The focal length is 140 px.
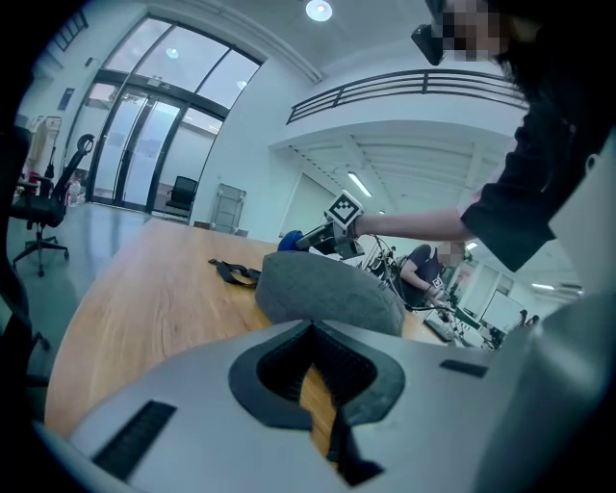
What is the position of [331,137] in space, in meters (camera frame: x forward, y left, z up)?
(2.027, -0.348, 1.798)

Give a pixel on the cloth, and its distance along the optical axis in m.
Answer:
(288, 240), 0.386 m

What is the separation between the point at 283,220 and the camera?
4288 mm

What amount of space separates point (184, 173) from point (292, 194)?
2.828m

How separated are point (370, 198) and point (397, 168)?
2.321 metres

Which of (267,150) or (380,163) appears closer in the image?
(380,163)

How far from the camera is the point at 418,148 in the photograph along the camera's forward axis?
1626 mm

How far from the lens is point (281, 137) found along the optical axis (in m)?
2.765

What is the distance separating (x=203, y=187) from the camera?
8.625 feet

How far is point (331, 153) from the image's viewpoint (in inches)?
119.70

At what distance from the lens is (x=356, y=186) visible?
4.311m

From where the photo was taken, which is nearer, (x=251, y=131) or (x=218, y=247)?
(x=218, y=247)

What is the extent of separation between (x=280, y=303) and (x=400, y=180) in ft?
11.936

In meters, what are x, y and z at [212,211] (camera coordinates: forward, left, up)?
(2.866, 2.207, 0.810)

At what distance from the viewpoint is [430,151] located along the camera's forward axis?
1.529 metres

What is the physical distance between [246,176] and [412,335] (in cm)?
388.3

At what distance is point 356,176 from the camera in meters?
3.006

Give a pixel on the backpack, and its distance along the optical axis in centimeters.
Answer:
(327, 289), 21.9 centimeters

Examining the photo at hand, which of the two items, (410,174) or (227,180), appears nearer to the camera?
(410,174)
